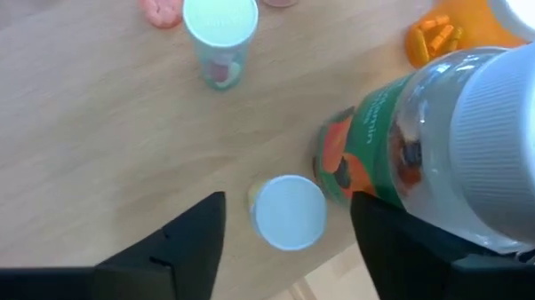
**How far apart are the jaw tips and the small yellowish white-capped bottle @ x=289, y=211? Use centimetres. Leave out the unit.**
0.4

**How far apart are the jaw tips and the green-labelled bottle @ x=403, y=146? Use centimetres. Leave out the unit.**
4.5

